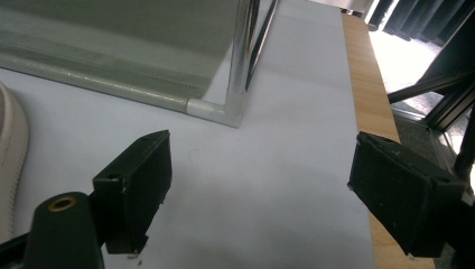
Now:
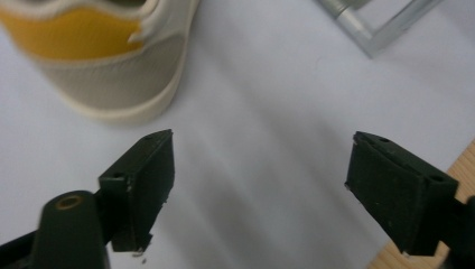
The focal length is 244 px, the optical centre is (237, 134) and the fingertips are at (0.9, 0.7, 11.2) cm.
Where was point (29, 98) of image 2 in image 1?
out of view
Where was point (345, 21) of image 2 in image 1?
[195, 110]
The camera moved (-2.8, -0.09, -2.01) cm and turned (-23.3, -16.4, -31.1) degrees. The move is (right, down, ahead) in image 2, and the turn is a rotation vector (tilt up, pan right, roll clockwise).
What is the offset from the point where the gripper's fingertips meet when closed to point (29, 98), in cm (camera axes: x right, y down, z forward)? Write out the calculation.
Same point in image 1: out of view, so can't triangulate
Depth by eye ≈ 13.1 cm
Right of the camera = (x - centre x) * depth / focal length = (29 - 237) * 13.1 / 244 = -11.2 cm
Down from the camera = (y - centre y) * depth / focal length = (98 - 134) * 13.1 / 244 = -1.9 cm
From the fingertips = (right, down, depth) - fingertips = (-11.2, -1.9, 13.1) - (0.9, 0.7, 11.2) = (-12.1, -2.6, 1.9) cm
Between the fingers? no
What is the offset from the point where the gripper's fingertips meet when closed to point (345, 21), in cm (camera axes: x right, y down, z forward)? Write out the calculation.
Same point in image 1: (195, 110)
Lens distortion: small
Corrected for the turn = (195, 110) rotated by (23.3, 16.4, 31.1) degrees = (313, 2)
Parallax in x = 313 - 345 = -32 px
Pixels from centre = 313 - 237 = 76 px
Depth = (focal length * move right - pixels from centre * move ahead) / parallax = (244 * (-2.8) - 76 * (-2.01)) / (-32) = (-683.2 - (-152.76)) / (-32) = -530.44 / (-32) = 16.6 cm
Right of the camera = (x - centre x) * depth / focal length = (345 - 237) * 16.6 / 244 = 7.3 cm
Down from the camera = (y - centre y) * depth / focal length = (21 - 134) * 16.6 / 244 = -7.7 cm
From the fingertips = (right, down, depth) - fingertips = (7.3, -7.7, 16.6) - (0.9, 0.7, 11.2) = (6.4, -8.4, 5.4) cm
Between the fingers? no
